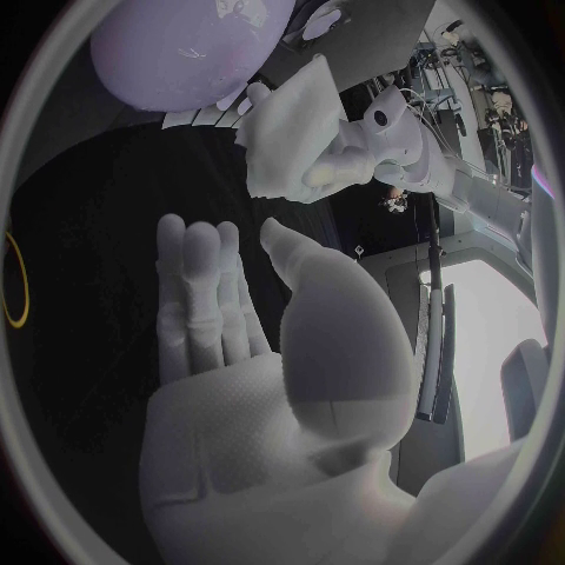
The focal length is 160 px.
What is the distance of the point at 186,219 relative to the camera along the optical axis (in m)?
0.558

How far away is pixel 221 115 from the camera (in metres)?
0.301

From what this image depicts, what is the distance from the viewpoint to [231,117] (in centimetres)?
32.0
